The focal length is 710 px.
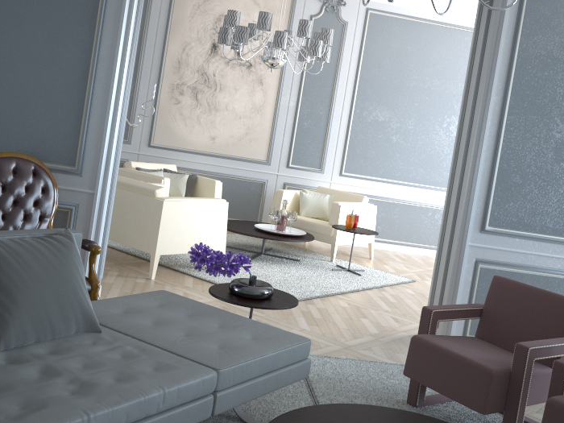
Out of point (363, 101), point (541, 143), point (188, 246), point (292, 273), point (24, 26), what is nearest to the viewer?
point (24, 26)

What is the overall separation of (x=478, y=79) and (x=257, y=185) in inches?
151

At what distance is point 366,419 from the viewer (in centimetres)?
246

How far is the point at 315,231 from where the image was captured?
673cm

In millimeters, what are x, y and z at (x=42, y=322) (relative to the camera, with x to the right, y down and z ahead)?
(-756, 349, 2331)

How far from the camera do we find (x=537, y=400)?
9.97 feet

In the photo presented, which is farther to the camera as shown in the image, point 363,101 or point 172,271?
point 363,101

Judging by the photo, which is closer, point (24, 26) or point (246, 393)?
point (246, 393)

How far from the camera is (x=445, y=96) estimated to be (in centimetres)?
776

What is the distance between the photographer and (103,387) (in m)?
2.06

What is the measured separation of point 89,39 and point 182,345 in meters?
1.98

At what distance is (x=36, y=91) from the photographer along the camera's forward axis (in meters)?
3.80

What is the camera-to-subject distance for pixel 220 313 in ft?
9.88

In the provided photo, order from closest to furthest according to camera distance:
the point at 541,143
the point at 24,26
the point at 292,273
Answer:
the point at 24,26 → the point at 541,143 → the point at 292,273

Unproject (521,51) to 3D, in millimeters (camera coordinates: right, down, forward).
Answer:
(1401, -935, 4063)

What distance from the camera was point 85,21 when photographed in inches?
149

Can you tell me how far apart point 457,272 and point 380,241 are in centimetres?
368

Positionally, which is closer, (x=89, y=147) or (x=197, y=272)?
(x=89, y=147)

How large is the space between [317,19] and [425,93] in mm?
1438

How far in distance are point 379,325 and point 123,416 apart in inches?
114

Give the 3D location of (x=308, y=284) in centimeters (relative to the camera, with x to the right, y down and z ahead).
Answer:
(21, 56, 550)

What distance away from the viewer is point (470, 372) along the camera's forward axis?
2.89 meters

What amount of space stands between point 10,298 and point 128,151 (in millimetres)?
5337
